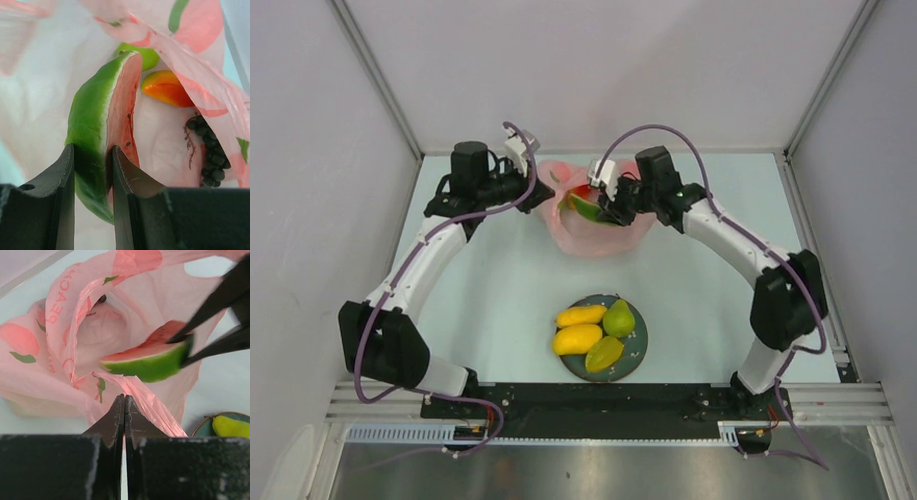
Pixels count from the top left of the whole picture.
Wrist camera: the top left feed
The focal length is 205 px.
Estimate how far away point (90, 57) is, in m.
0.36
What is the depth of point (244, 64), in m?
0.42
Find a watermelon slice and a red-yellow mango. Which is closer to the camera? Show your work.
Watermelon slice: pixel (102, 120), depth ≈ 12.7 cm
Red-yellow mango: pixel (165, 87), depth ≈ 34.7 cm
Depths: 12.7 < 34.7
Closer to the camera: watermelon slice
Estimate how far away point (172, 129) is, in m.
0.36
